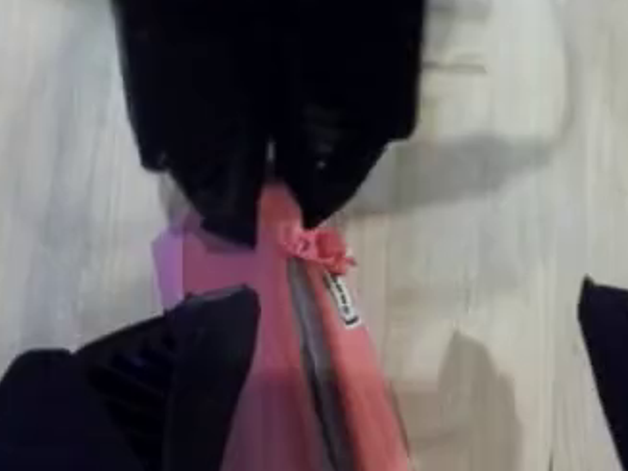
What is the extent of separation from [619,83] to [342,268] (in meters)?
0.222

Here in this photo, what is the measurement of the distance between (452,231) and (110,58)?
181 mm

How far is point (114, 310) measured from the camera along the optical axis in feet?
1.081

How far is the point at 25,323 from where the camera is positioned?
1.066ft

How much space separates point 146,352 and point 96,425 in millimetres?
27

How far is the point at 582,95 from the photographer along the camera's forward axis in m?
0.373

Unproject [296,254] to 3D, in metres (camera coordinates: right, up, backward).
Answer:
(-0.005, -0.007, -0.244)

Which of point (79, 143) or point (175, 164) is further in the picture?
point (79, 143)

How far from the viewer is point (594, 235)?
1.191 feet

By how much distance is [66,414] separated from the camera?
5.29 inches

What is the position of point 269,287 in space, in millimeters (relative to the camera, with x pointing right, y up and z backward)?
(-15, -18, -250)

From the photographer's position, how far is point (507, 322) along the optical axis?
350 mm

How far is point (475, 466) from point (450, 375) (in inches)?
1.82

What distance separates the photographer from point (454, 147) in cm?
35.9

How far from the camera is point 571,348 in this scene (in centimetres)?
35.2

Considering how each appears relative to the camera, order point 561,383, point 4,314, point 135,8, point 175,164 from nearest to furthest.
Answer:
point 135,8, point 175,164, point 4,314, point 561,383

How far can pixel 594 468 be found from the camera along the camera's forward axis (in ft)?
1.132

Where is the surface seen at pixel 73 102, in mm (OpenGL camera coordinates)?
(-107, 60, -340)

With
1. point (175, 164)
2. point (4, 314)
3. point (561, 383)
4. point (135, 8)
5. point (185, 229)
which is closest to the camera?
point (135, 8)

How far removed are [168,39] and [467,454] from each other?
0.243m

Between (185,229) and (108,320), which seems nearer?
(185,229)

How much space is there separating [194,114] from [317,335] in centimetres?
8.6

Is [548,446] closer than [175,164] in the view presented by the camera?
No
